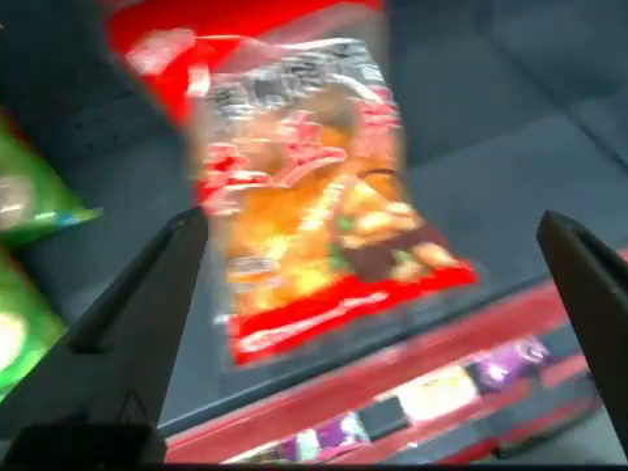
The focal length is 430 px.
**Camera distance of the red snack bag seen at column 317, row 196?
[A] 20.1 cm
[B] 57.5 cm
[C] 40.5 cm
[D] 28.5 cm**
D

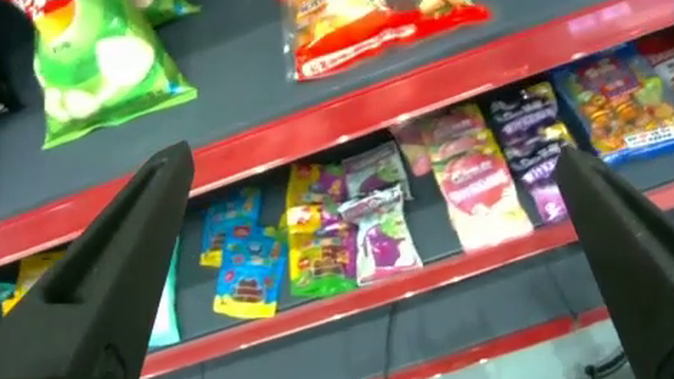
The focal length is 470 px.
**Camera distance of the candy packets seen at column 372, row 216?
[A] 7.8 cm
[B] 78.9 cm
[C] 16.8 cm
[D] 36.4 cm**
B

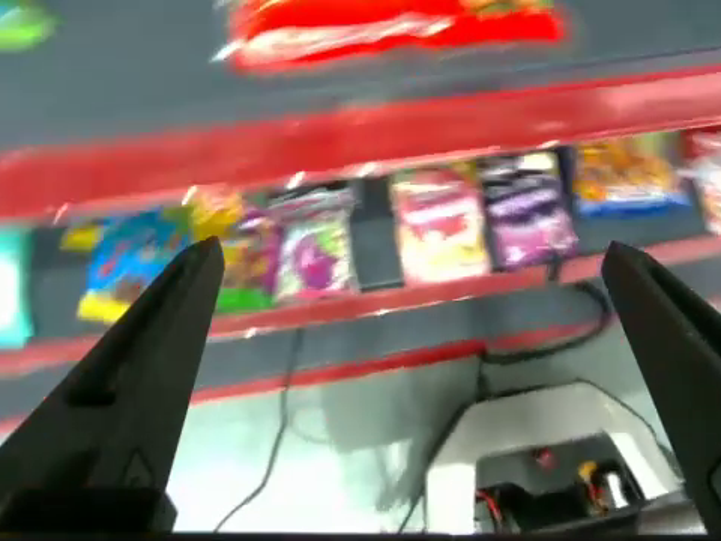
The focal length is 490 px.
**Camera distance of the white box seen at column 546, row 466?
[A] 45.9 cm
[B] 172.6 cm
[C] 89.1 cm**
C

